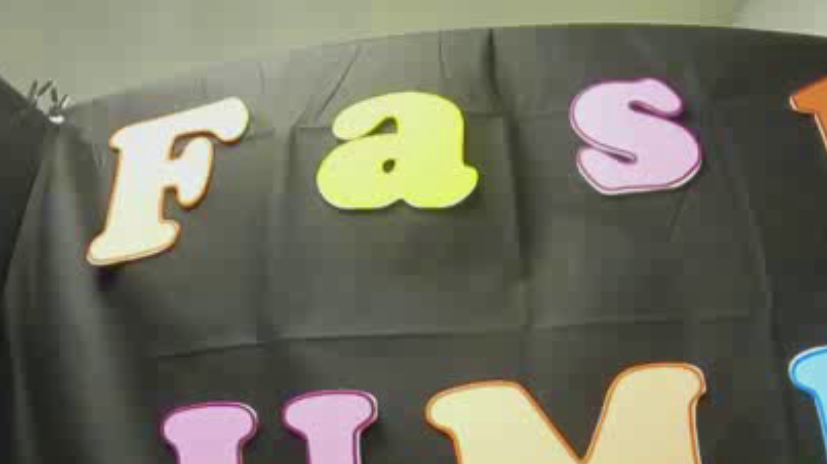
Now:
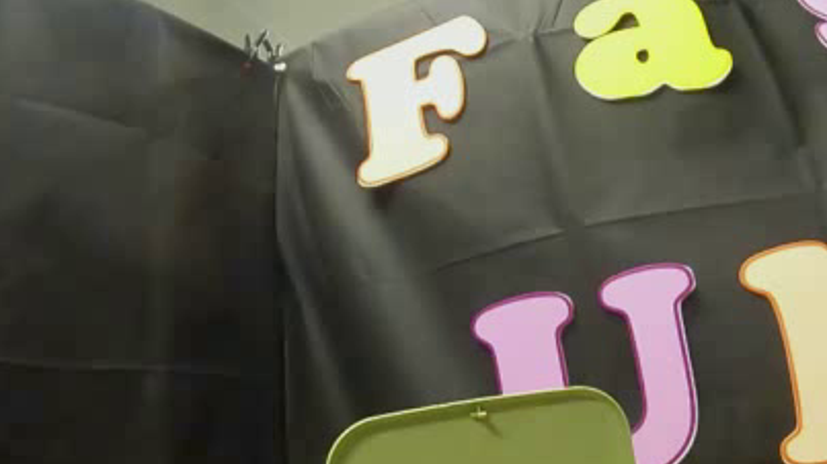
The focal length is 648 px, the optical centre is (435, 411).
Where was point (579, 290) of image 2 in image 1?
[265, 405]
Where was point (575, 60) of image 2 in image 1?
[321, 162]
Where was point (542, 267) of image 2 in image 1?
[234, 377]
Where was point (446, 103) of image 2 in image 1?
[188, 188]
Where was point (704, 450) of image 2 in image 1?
out of view
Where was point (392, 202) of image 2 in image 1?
[114, 284]
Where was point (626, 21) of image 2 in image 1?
[386, 126]
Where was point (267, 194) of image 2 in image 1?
[3, 255]
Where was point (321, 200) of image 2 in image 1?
[52, 270]
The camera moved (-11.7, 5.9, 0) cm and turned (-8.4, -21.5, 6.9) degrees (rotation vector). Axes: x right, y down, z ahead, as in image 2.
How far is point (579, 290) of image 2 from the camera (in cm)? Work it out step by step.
In image 1: (265, 405)
Lens distortion: too large to triangulate
Estimated depth ~ 87.4 cm
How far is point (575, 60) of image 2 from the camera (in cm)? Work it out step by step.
In image 1: (321, 162)
Lens distortion: too large to triangulate
Estimated depth ~ 88.7 cm
